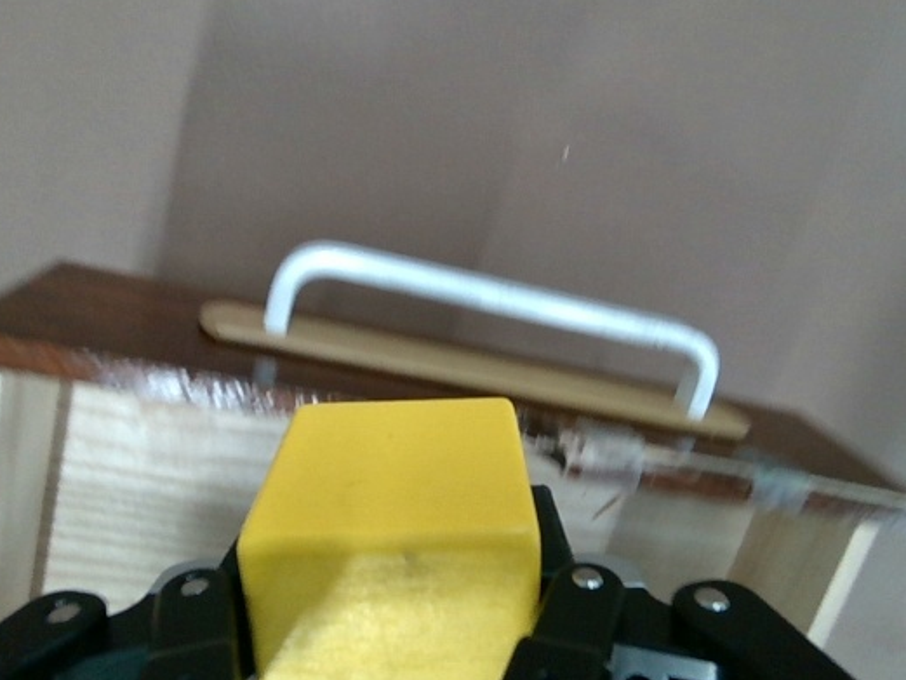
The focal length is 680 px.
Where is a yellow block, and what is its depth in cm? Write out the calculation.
Pixel: (386, 522)
Edge pixels: (237, 542), (539, 542)
Size in pixels = 539 − 237 = 302 px
Physical size ≈ 5.0 cm
Distance = focal length × physical size ÷ size in pixels = 680 × 5.0 ÷ 302 = 11.3 cm
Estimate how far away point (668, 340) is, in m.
0.244
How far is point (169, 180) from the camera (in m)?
0.346
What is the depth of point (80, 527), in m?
0.267
